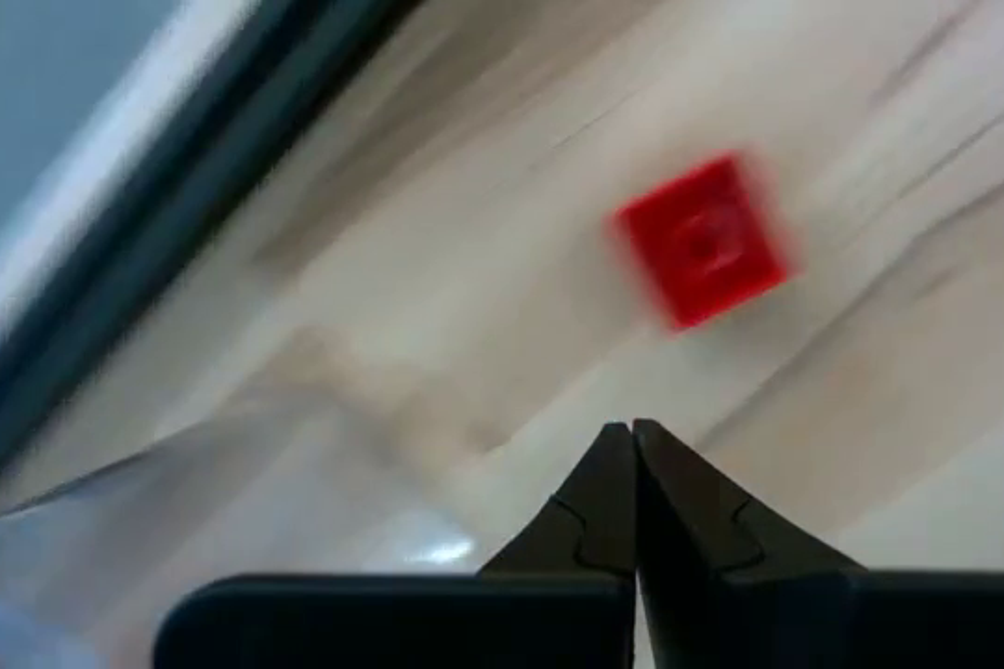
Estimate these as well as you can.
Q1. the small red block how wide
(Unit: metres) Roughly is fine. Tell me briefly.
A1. About 0.03 meters across.

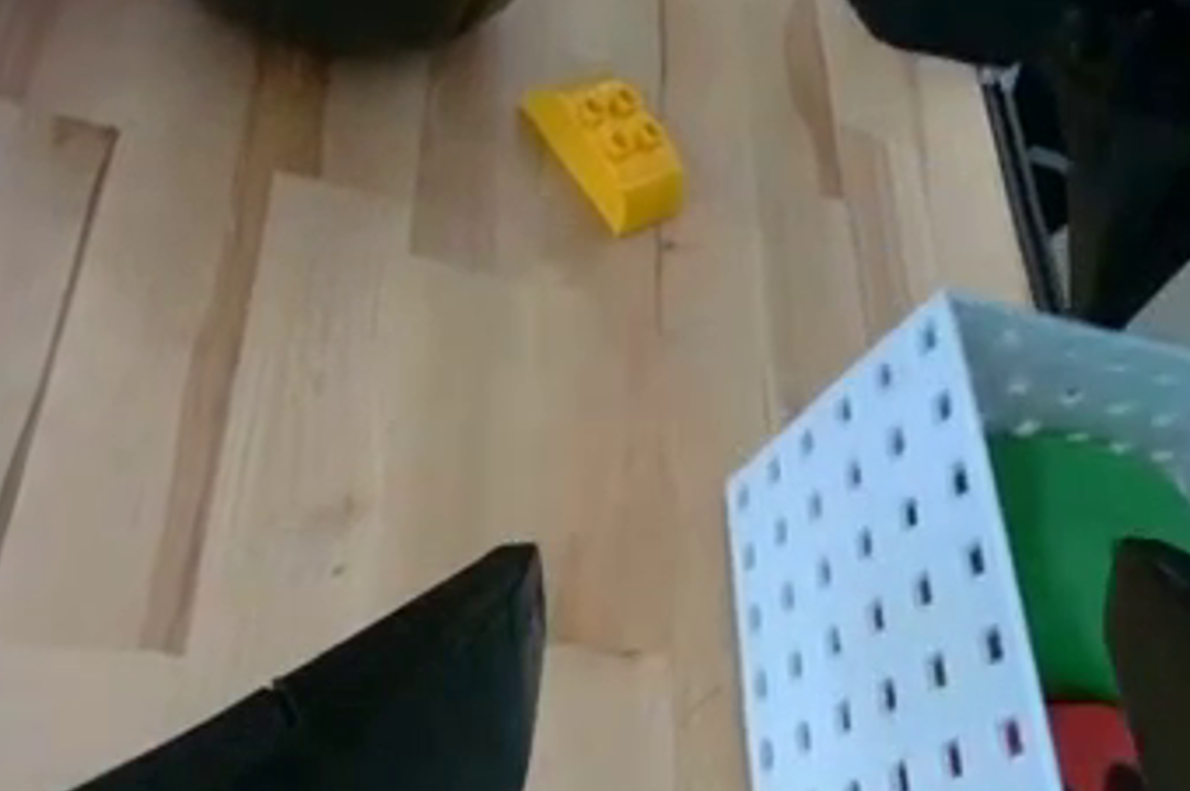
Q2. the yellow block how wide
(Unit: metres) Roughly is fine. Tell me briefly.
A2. About 0.04 meters across.

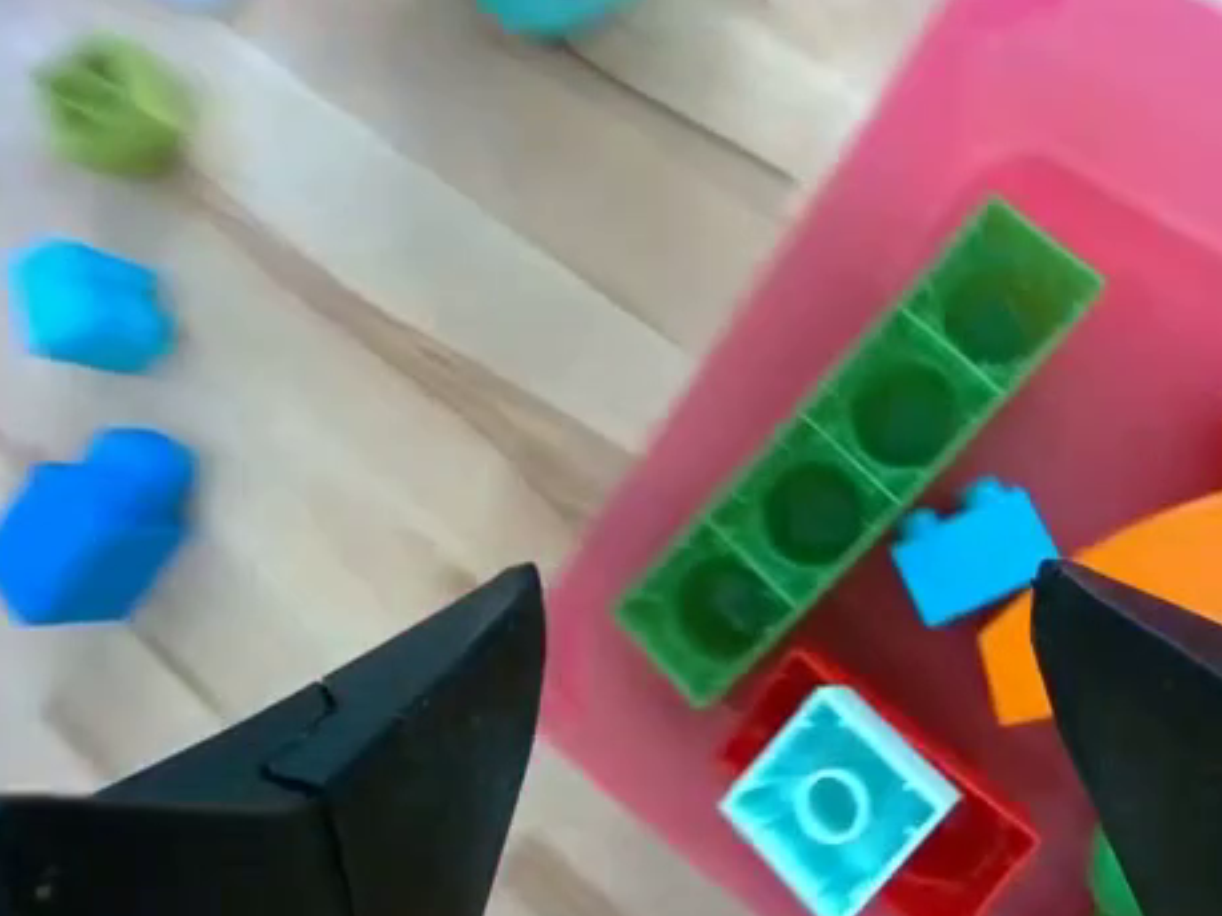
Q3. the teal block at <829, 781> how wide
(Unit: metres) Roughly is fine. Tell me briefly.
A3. About 0.03 meters across.

